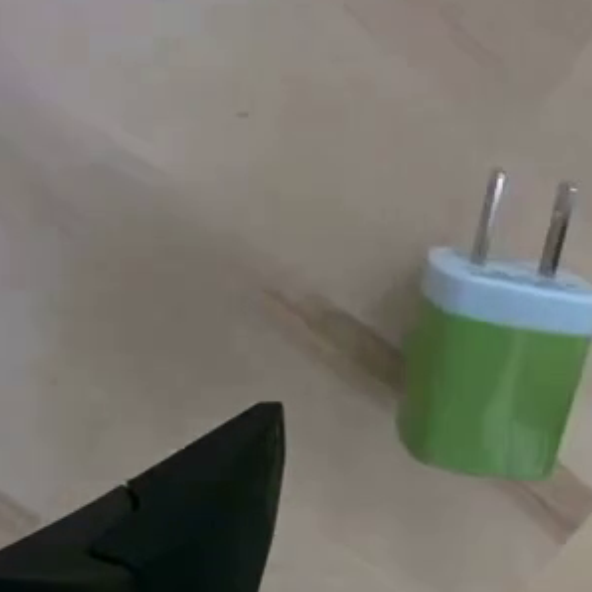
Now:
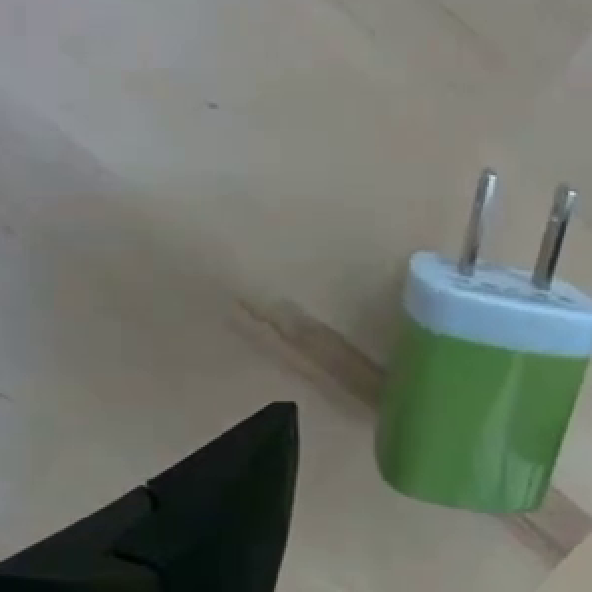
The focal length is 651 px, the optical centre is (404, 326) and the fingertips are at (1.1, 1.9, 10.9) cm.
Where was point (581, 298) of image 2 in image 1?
[583, 284]
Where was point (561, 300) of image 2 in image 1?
[565, 286]
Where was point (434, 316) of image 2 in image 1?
[449, 301]
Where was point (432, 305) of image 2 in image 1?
[448, 291]
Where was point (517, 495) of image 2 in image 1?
[526, 465]
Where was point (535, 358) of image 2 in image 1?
[541, 337]
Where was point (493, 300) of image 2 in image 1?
[504, 285]
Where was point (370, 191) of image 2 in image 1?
[389, 190]
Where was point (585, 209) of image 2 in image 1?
[585, 204]
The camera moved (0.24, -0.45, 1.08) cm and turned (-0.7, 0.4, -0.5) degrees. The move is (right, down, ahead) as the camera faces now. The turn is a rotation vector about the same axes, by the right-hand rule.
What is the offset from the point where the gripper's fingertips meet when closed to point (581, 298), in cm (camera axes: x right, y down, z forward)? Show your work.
Same point in image 1: (583, 284)
Lens distortion: small, but there's too little parallax to triangulate reliably
Depth by eye ≈ 11.6 cm
Right of the camera = (x - centre x) * depth / focal length = (581 - 404) * 11.6 / 651 = 3.2 cm
Down from the camera = (y - centre y) * depth / focal length = (298 - 326) * 11.6 / 651 = -0.5 cm
From the fingertips = (right, down, depth) - fingertips = (3.2, -0.5, 11.6) - (1.1, 1.9, 10.9) = (2.1, -2.4, 0.7) cm
Between the fingers? no
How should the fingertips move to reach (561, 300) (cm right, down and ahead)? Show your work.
Same point in image 1: (565, 286)
Lens distortion: small
With the camera's turn undone = (565, 286) rotated by (0.7, -0.4, 0.5) degrees = (561, 279)
Shift in y = 279 - 300 = -21 px
Pixels from centre = 279 - 326 = -47 px
Depth = (focal length * move down - pixels from centre * move ahead) / shift = (651 * (-0.45) - (-47) * 1.08) / (-21) = (-292.95 - (-50.76)) / (-21) = -242.19 / (-21) = 11.5 cm
Right of the camera = (x - centre x) * depth / focal length = (561 - 404) * 11.5 / 651 = 2.8 cm
Down from the camera = (y - centre y) * depth / focal length = (300 - 326) * 11.5 / 651 = -0.5 cm
From the fingertips = (right, down, depth) - fingertips = (2.8, -0.5, 11.5) - (1.1, 1.9, 10.9) = (1.7, -2.4, 0.6) cm
Between the fingers? no
